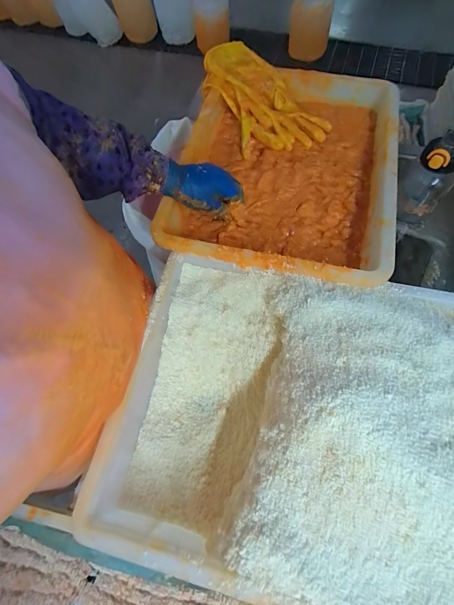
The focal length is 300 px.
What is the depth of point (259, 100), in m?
0.657
